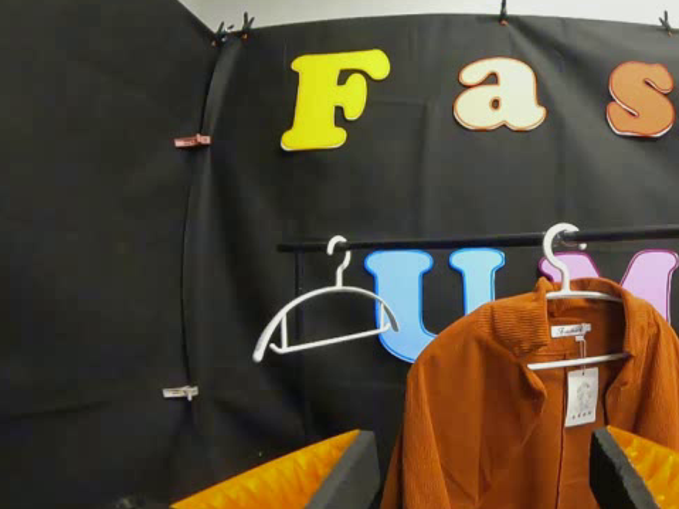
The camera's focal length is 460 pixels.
Input: Of the surface at [623, 159] and the surface at [506, 7], which lies nearer to the camera? Answer in JSON.
Output: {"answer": "surface at [623, 159]"}
Input: What's the depth to the surface at [228, 319] in centimetres? Answer in JSON.
Output: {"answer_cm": 120.9}
Input: Depth to the surface at [201, 238], please. (Unit: centimetres) Answer in JSON.
Output: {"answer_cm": 120.7}
